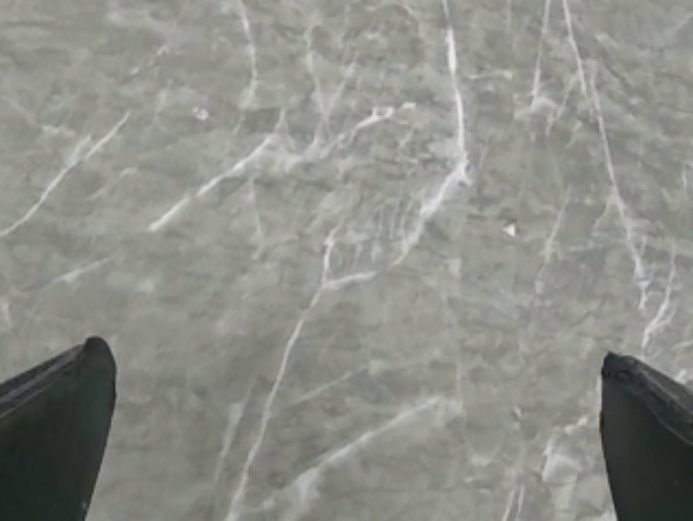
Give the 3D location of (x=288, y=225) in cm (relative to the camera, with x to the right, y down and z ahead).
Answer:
(-2.7, -1.7, 41.0)

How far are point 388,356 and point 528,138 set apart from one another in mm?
172

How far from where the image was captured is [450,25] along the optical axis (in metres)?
0.503

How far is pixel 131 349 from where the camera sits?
1.173 ft

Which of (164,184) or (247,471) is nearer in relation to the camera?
(247,471)

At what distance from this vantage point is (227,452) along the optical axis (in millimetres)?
359

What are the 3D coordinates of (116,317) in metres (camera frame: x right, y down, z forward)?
(-0.095, 0.024, 0.359)

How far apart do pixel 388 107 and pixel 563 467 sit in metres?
0.209

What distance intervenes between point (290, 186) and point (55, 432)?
0.977 feet

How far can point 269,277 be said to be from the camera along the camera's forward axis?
0.395m

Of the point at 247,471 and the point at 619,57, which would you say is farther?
the point at 619,57

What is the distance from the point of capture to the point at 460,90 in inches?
19.26

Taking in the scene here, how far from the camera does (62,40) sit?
393 mm

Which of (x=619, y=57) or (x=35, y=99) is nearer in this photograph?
(x=35, y=99)

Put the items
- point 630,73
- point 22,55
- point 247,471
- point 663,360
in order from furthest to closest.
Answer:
point 630,73, point 663,360, point 22,55, point 247,471

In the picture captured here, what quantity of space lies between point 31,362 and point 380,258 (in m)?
0.170

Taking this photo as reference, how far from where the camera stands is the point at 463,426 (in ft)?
1.351

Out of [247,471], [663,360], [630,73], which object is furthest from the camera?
[630,73]

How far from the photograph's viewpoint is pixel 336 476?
37.5 cm

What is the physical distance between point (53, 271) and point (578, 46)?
36.2cm

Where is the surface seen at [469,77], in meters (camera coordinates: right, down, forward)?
(0.072, -0.107, 0.495)

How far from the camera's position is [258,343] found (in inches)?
15.03

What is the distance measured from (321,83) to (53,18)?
13.3 centimetres
